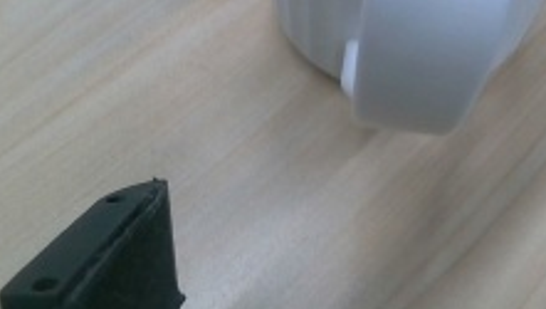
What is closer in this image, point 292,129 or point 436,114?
point 436,114

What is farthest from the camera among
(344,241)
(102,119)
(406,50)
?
(102,119)

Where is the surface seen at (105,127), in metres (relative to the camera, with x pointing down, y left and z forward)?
(-0.008, 0.048, 0.159)

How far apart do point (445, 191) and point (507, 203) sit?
1.7 centimetres

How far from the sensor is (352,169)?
14.8 cm

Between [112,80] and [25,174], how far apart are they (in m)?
0.037

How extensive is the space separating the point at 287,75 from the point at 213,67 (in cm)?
2.3

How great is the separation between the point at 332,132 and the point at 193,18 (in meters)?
0.062

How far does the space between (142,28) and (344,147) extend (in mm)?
77

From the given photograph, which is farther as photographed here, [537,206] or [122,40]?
[122,40]

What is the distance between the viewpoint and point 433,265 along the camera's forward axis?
13.3 cm

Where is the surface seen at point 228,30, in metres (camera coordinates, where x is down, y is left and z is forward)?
(-0.039, 0.014, 0.175)

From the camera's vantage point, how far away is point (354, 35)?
5.36 inches

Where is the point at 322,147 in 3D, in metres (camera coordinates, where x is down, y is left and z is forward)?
(-0.002, -0.014, 0.152)

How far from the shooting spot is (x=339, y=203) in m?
0.143

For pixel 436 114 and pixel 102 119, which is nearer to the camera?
pixel 436 114

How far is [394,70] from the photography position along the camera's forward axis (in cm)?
8.5

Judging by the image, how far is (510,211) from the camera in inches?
5.47

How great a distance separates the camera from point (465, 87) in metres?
0.084

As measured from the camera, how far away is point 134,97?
0.537 ft

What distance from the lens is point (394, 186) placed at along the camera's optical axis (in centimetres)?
14.5

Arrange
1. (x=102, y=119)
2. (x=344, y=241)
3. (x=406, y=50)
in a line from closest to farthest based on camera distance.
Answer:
(x=406, y=50), (x=344, y=241), (x=102, y=119)

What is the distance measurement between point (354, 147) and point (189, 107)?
1.97 inches
